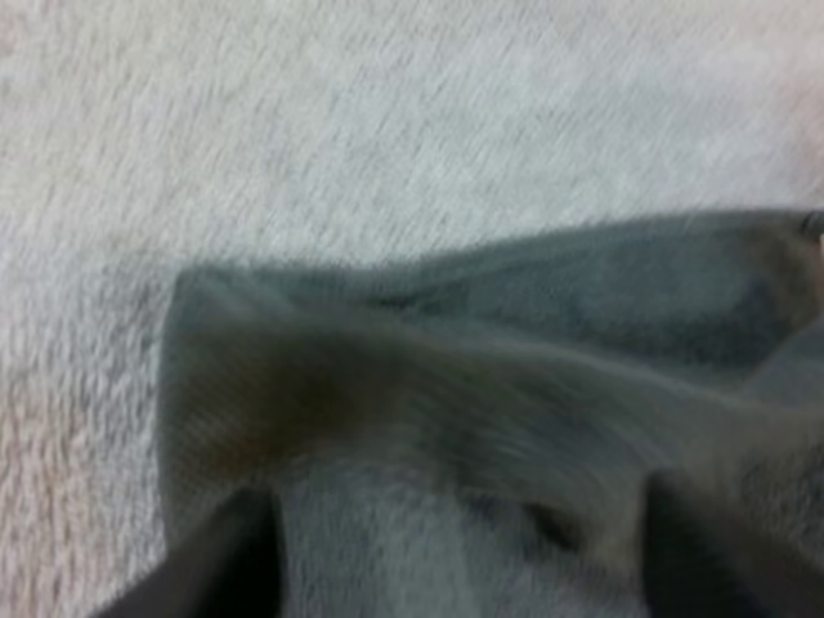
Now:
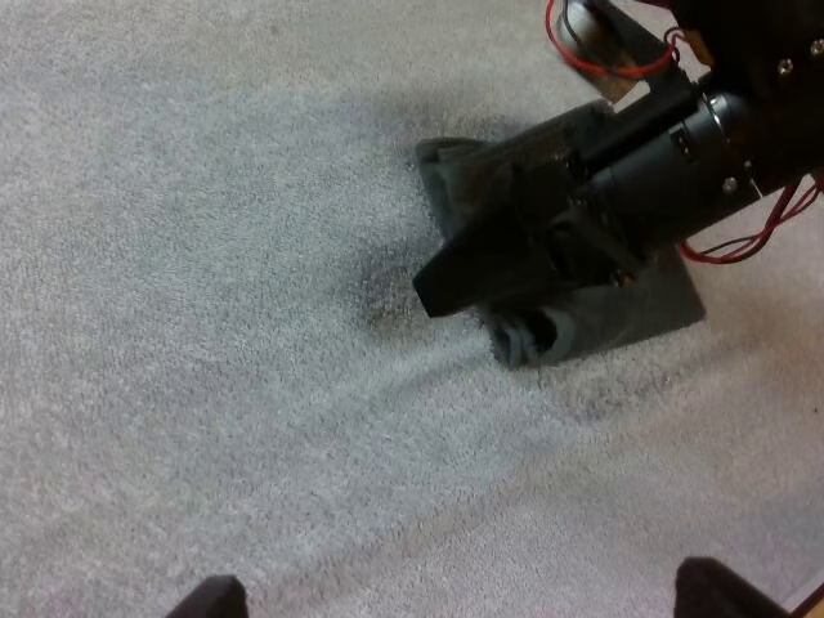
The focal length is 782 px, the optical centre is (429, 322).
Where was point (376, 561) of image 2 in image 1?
out of view
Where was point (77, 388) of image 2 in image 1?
out of view
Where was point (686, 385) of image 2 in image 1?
out of view
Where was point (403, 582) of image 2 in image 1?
out of view
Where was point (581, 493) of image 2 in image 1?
out of view
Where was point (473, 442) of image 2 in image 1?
out of view
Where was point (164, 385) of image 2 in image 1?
out of view
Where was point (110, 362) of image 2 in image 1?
out of view
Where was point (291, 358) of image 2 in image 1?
out of view
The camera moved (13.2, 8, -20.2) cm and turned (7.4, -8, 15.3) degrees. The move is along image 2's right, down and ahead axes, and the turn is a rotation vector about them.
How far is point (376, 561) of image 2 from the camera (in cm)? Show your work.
In image 1: out of view, so can't triangulate
Depth: about 31.8 cm
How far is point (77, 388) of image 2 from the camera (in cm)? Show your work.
In image 1: out of view, so can't triangulate
Depth: about 29.3 cm
